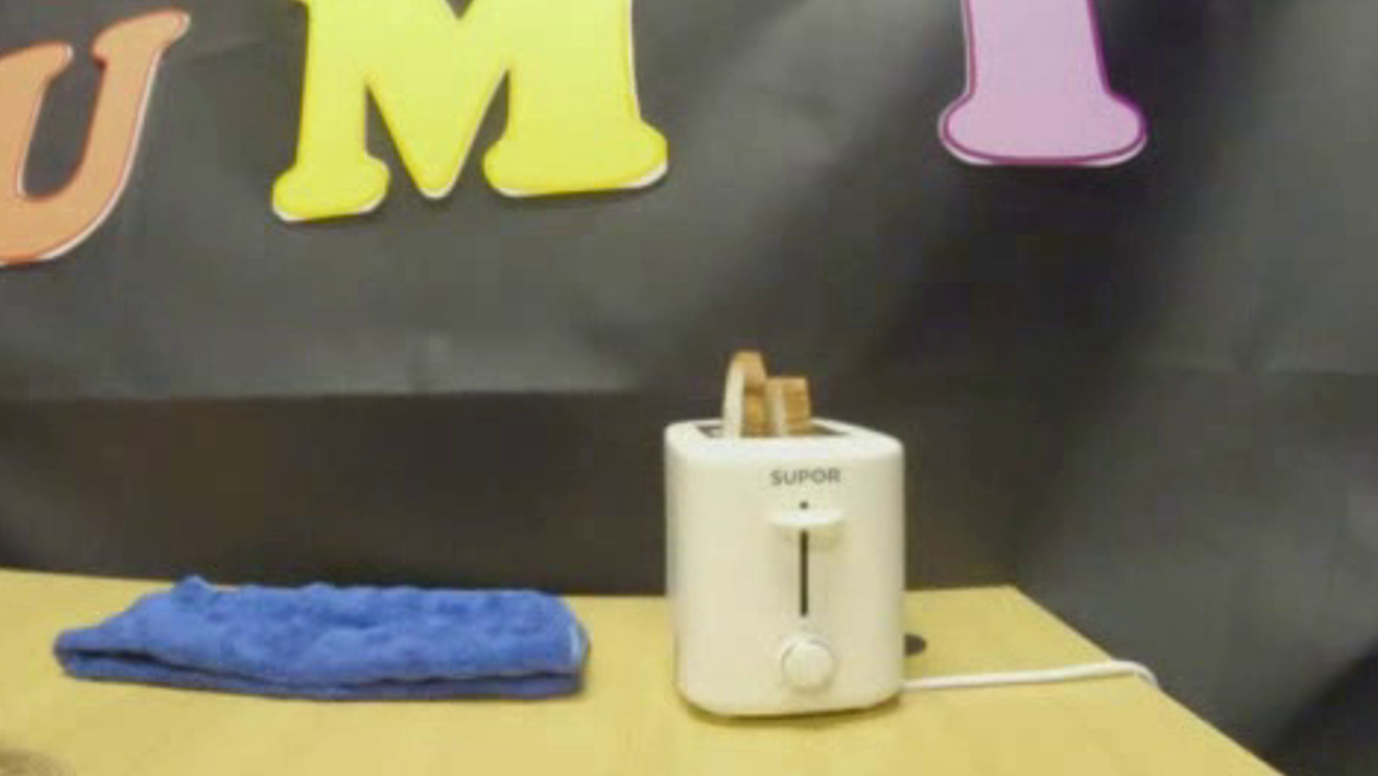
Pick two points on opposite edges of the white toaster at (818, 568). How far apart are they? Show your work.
Actual span ~ 12.7 cm
Edges: (668, 568), (903, 568)
Span in pixels = 903 - 668 = 235 px
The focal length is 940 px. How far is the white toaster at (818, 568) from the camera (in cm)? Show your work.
Distance from the camera = focal length * actual span / span in pixels = 940 * 12.7 / 235 = 50.8 cm
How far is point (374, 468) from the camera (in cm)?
73.3
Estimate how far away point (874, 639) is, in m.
0.501
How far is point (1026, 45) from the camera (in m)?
0.633
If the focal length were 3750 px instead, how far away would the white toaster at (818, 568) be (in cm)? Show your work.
Distance from the camera = focal length * actual span / span in pixels = 3750 * 12.7 / 235 = 202.7 cm
